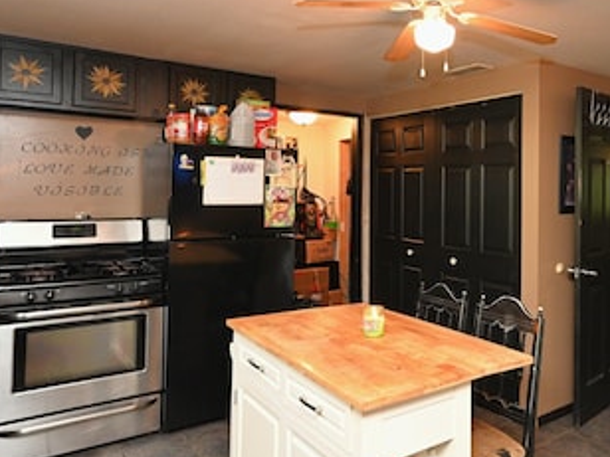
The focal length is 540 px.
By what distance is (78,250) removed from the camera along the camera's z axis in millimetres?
3416

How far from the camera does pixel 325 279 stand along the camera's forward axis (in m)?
5.80

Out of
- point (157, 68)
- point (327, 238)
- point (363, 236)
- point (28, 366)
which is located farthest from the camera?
point (327, 238)

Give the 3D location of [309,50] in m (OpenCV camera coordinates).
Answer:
(0.05, -1.07, 3.17)

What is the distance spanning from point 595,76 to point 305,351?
9.49 feet

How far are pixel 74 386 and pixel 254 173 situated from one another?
1525 mm

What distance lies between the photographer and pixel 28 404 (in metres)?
3.10

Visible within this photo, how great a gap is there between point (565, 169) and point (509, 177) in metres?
0.37

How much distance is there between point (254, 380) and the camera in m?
2.27

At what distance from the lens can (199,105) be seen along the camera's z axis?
3.64m

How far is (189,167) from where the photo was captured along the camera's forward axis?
3.33 m

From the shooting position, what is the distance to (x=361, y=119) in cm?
480

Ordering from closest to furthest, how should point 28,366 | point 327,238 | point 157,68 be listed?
point 28,366
point 157,68
point 327,238

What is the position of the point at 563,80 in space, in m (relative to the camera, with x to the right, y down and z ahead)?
(1.71, -0.98, 3.26)

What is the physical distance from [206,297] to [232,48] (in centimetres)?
151

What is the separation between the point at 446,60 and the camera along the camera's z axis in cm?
330

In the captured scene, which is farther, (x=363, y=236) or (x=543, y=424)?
(x=363, y=236)

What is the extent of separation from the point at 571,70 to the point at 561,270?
1.34m

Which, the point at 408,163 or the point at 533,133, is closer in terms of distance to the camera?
the point at 533,133

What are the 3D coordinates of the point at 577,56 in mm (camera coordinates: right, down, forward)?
(1674, -1058, 2997)

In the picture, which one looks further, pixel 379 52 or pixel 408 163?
pixel 408 163

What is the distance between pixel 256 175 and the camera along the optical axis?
3.48m

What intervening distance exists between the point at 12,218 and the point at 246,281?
1453 mm
